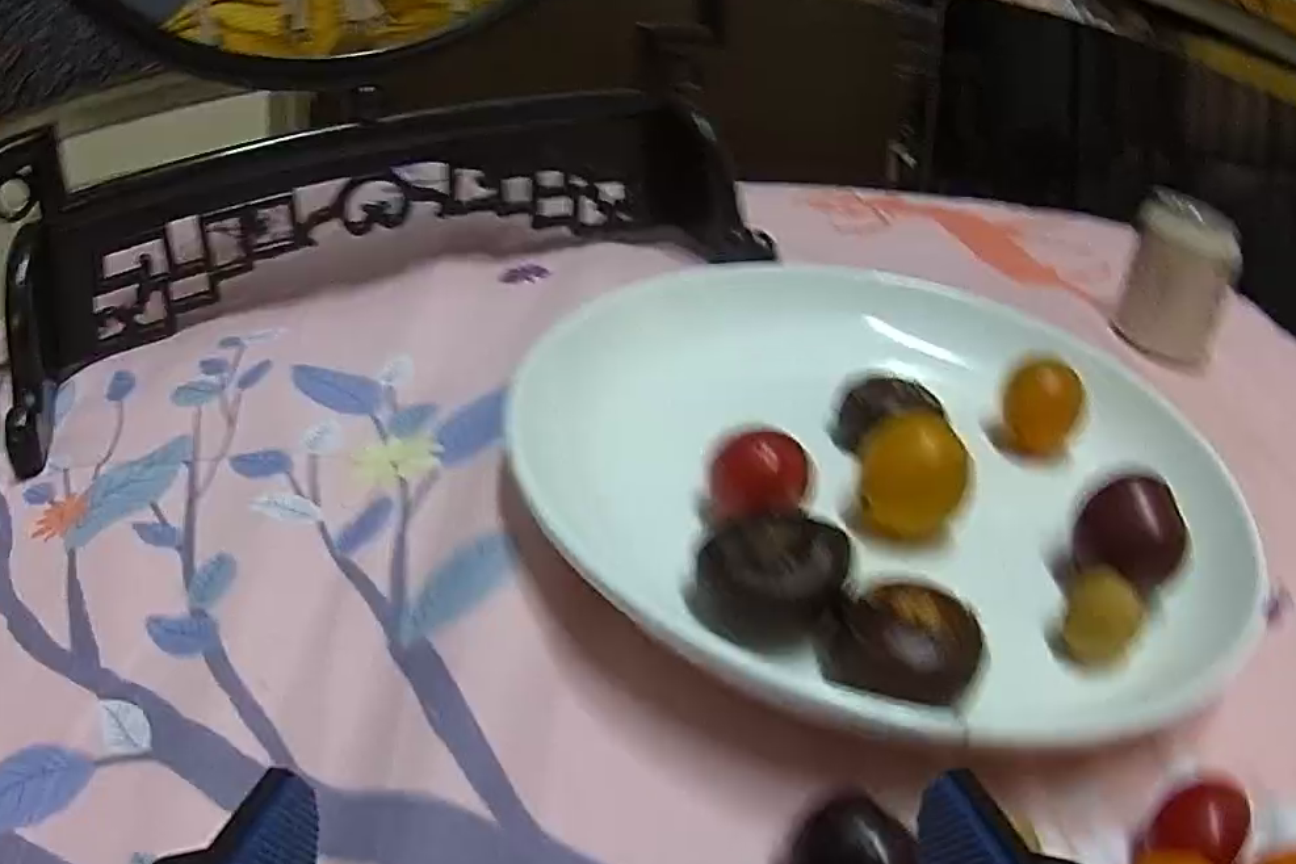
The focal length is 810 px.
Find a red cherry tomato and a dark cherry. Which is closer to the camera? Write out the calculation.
Red cherry tomato: pixel (756, 473), depth ~ 22.4 cm
Dark cherry: pixel (771, 574), depth ~ 19.3 cm
Depths: 19.3 < 22.4
Closer to the camera: dark cherry
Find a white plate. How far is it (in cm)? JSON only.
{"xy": [625, 395], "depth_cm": 28.8}
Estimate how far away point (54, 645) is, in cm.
20.9
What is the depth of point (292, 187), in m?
0.341
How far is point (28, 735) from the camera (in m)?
0.182
